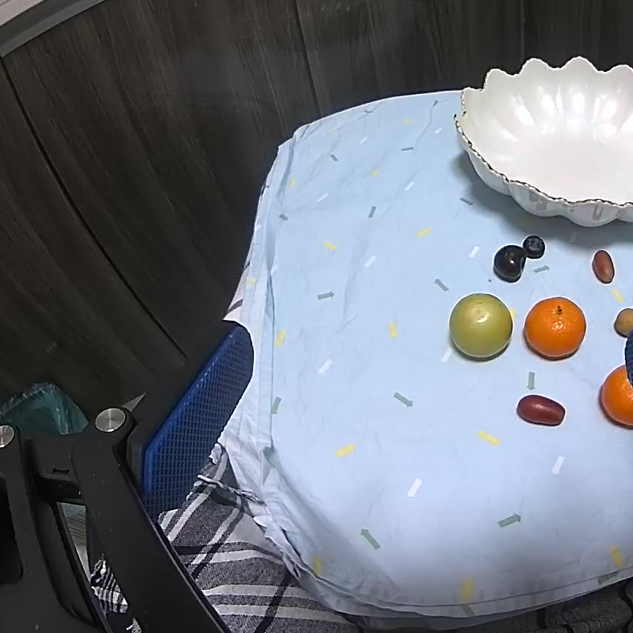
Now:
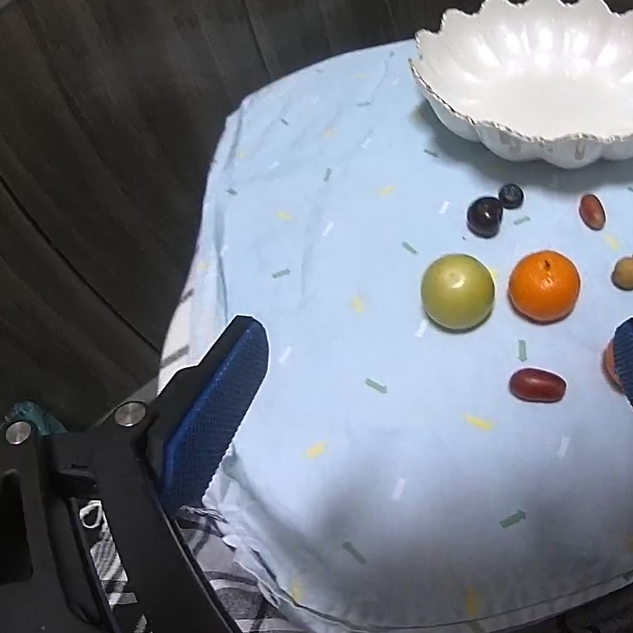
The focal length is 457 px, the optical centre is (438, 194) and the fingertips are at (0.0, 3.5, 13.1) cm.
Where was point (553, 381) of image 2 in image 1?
[554, 408]
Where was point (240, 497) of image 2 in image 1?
[279, 482]
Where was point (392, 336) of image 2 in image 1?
[421, 359]
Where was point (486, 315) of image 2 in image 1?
[503, 348]
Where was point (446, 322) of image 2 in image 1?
[468, 351]
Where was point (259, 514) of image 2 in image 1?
[292, 498]
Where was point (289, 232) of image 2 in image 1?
[335, 261]
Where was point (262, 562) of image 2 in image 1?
[288, 539]
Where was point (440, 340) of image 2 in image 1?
[462, 366]
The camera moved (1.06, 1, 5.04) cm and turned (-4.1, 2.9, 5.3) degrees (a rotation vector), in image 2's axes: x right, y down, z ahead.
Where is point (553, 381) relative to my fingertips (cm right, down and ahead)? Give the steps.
Same point in image 1: (554, 408)
Lens distortion: too large to triangulate
Estimated depth ≈ 24.4 cm
Right of the camera ≈ 6.7 cm
Down from the camera ≈ 10.9 cm
From the fingertips = (right, down, depth) - fingertips = (6.7, 10.9, 24.4) - (0.0, 3.5, 13.1) = (6.7, 7.4, 11.3) cm
If I closed now, would that point be between the fingertips? no
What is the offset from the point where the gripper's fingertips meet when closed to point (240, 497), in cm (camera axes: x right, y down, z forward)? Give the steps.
Same point in image 1: (279, 482)
Lens distortion: too large to triangulate
Estimated depth ≈ 20.5 cm
Right of the camera ≈ -11.6 cm
Down from the camera ≈ 17.8 cm
From the fingertips = (right, down, depth) - fingertips = (-11.6, 17.8, 20.5) - (0.0, 3.5, 13.1) = (-11.6, 14.3, 7.4) cm
If I closed now, would that point be between the fingertips? no
